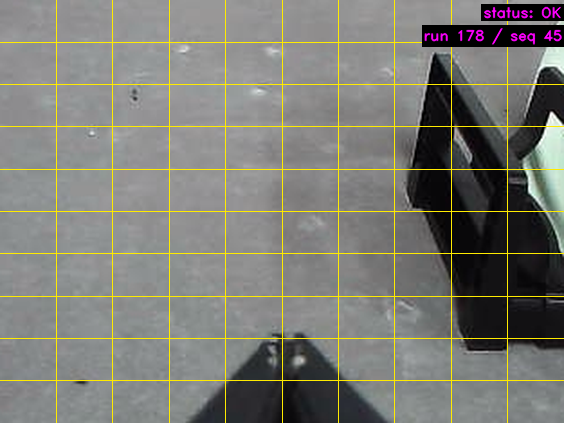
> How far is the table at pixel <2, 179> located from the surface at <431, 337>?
Roughly 223 mm.
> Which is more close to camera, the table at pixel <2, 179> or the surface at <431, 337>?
The surface at <431, 337>.
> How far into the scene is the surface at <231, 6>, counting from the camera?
Roughly 655 mm.
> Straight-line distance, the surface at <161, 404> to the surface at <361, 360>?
Roughly 78 mm.
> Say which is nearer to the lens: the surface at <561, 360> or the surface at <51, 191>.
The surface at <561, 360>.
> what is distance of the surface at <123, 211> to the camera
Roughly 391 mm.
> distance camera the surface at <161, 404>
Roughly 289 mm.
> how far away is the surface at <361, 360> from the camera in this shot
Roughly 316 mm.
